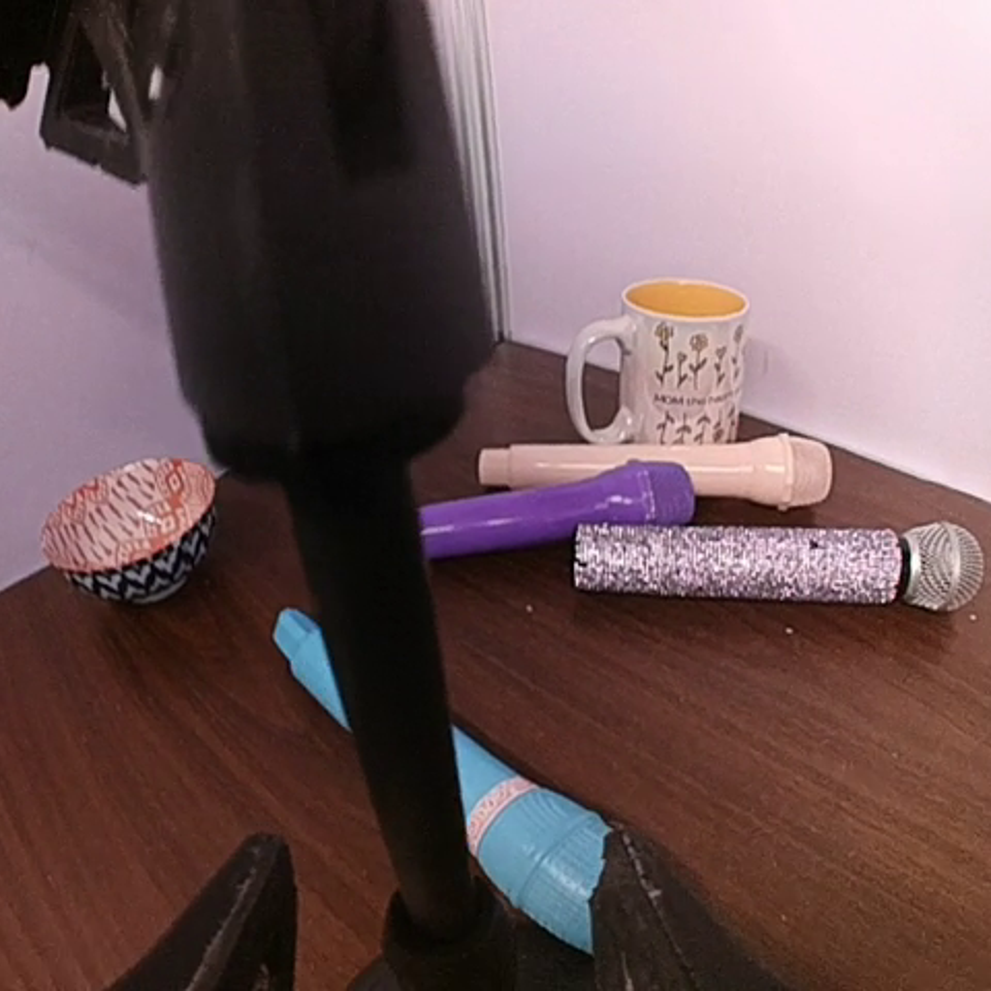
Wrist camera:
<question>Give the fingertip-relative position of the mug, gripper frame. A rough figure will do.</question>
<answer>15 cm right, 1 cm up, 35 cm forward</answer>
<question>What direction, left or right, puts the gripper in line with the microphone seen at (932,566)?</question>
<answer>right</answer>
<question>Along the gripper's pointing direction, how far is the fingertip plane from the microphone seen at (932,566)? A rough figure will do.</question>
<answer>20 cm</answer>
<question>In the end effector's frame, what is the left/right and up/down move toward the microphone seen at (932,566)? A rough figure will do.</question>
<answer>26 cm right, 7 cm down</answer>
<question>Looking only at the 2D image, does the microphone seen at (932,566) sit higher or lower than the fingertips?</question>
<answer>higher</answer>
